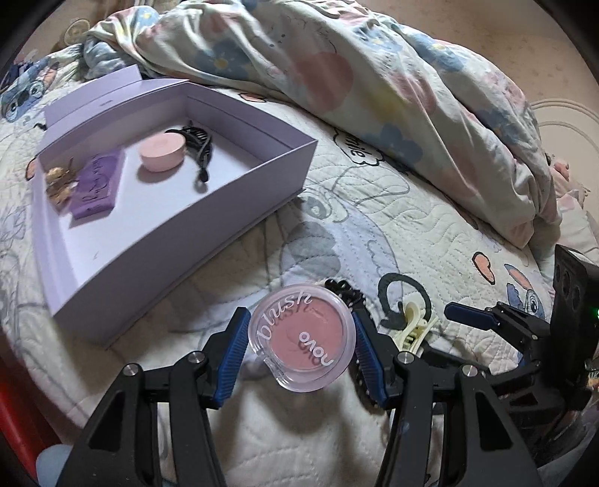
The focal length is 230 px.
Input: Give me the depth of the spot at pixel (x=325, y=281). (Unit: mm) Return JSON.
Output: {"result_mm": 175}
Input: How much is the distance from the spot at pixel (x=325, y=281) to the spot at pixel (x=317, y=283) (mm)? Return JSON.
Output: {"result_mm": 7}
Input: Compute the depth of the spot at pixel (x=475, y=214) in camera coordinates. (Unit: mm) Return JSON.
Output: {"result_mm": 371}
